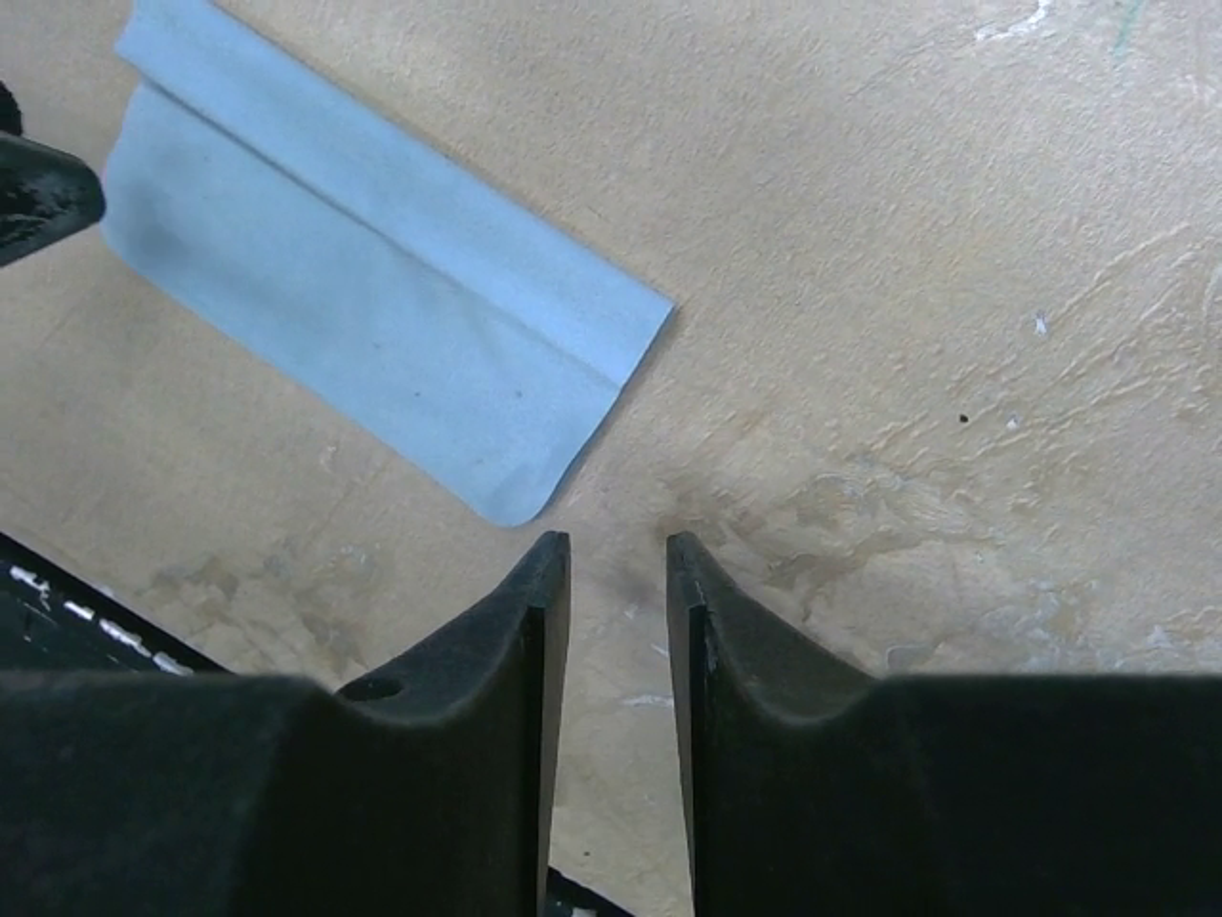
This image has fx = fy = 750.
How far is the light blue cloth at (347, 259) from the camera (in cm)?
18.3
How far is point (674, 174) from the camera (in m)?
0.155
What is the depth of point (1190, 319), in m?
0.140
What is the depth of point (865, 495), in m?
0.161
